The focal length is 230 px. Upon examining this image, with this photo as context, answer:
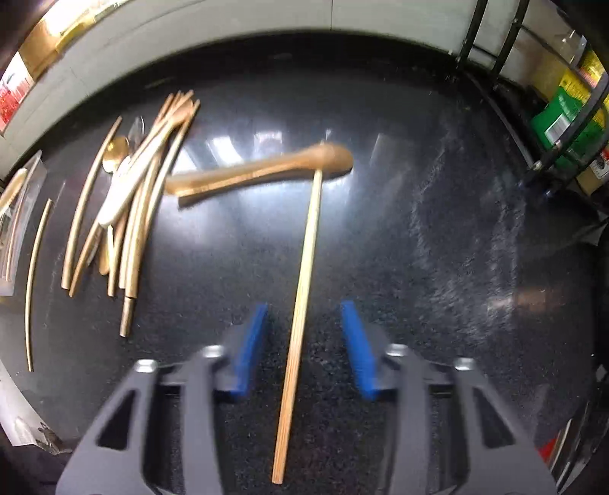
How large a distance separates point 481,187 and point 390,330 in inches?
6.28

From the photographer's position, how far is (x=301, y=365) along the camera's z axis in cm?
12.4

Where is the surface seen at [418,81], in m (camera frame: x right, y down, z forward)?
(0.153, -0.228, 0.227)

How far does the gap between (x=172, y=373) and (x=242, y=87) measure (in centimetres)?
28.0

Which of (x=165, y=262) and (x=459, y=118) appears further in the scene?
(x=459, y=118)

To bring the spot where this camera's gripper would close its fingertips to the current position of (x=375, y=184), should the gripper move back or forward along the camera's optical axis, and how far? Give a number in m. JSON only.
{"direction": "forward", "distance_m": 0.036}

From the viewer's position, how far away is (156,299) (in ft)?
0.450

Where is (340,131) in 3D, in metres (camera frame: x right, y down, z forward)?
(0.031, -0.104, 0.185)

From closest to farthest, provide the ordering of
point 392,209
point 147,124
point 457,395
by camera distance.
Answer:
point 457,395
point 392,209
point 147,124

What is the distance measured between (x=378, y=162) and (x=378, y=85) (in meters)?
0.135

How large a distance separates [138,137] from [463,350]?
1.200 ft

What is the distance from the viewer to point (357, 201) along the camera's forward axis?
0.160 m

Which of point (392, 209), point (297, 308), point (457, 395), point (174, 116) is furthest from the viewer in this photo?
point (174, 116)

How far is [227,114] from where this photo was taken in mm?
198

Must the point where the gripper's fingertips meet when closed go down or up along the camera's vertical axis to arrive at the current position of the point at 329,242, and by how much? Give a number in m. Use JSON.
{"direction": "up", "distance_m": 0.041}

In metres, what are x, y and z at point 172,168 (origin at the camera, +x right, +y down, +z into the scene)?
(-0.119, -0.073, 0.176)

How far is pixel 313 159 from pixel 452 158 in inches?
5.36

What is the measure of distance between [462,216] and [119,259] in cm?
27.8

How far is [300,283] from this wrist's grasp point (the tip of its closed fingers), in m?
0.020

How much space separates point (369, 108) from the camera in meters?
0.198

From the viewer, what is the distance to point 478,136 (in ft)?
0.631

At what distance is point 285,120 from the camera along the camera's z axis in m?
0.191

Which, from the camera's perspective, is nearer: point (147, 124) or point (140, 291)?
point (140, 291)

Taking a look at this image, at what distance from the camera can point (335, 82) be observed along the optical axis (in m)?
0.217

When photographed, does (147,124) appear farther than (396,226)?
Yes

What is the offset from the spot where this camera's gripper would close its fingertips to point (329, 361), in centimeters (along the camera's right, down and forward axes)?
(1.3, 2.8, -0.4)

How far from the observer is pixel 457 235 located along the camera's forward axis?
150 mm
